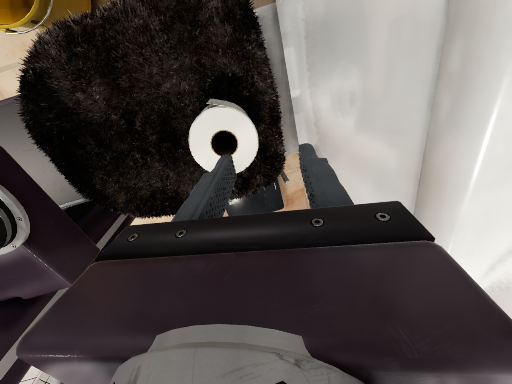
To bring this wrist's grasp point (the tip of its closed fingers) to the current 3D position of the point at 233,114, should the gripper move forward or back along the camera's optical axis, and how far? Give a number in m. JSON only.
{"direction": "forward", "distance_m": 0.111}

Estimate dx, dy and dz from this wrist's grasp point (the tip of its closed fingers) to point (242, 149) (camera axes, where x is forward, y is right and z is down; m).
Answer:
(0.138, -0.031, -0.041)

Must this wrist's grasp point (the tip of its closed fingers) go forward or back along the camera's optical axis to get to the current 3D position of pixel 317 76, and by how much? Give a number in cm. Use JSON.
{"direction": "forward", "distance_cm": 8.6}

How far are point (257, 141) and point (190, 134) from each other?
0.340 ft

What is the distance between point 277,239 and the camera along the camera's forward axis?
2.53 inches

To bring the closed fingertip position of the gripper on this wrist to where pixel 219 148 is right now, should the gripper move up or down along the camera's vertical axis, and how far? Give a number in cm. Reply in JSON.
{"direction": "up", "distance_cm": 4.9}

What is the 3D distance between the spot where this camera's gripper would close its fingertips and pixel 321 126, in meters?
0.17

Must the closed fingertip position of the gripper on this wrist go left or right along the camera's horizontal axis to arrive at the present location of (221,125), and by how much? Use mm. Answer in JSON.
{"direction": "left", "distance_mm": 62}

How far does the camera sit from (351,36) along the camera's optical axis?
17.7cm

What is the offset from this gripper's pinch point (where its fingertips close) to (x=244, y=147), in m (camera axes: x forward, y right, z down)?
(0.137, -0.028, -0.044)

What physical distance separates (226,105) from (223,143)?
0.10m

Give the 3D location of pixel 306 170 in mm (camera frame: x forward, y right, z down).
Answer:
(131, 33, -14)

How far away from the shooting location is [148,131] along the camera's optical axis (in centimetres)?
37.4

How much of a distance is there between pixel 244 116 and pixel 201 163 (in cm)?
10.2

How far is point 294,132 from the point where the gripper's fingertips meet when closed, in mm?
322

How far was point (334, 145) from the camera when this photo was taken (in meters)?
0.28

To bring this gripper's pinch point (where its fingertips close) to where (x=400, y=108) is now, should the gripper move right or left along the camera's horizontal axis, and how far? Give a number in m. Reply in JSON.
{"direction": "right", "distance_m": 0.097}

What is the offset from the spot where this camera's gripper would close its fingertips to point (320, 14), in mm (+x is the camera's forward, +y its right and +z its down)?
(34, 61, -167)

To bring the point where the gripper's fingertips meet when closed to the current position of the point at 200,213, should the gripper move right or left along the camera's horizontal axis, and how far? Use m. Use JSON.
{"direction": "left", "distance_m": 0.039}

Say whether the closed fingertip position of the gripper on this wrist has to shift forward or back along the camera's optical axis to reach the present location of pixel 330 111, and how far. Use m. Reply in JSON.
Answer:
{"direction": "forward", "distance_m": 0.078}
